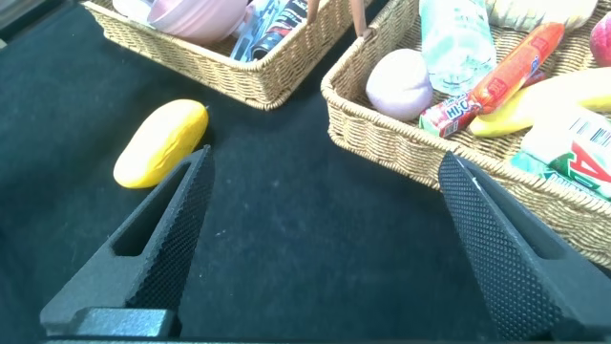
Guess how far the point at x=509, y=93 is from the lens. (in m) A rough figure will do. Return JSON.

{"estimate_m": 0.26}

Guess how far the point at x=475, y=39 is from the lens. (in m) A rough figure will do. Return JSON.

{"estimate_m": 0.28}

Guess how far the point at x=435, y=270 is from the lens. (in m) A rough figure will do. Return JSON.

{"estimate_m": 0.25}

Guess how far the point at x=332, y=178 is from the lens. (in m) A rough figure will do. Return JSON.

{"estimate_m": 0.31}

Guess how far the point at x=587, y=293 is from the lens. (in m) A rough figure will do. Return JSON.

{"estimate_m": 0.07}

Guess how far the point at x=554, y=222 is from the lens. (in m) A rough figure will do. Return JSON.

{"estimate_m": 0.22}

